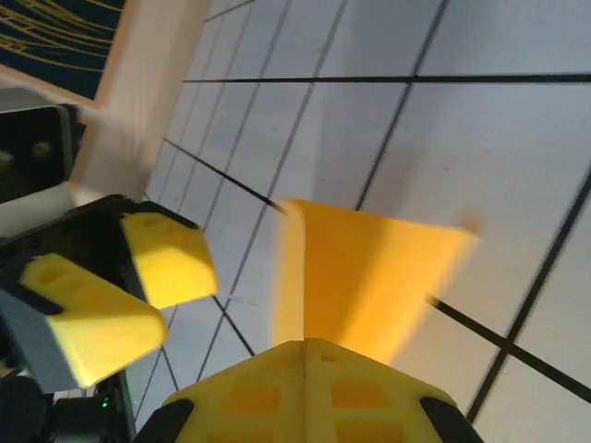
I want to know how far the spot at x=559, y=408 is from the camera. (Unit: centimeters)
About 11.5 centimeters.
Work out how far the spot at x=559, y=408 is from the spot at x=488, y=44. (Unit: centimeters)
About 15.1 centimeters, straight-line.
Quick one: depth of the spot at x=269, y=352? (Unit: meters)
Close to 0.083 meters.
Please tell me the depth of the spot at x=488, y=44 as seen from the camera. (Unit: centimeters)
Its depth is about 16.6 centimeters.
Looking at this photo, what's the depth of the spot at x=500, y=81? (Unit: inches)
About 6.2 inches from the camera.
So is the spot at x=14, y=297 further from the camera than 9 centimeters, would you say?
yes
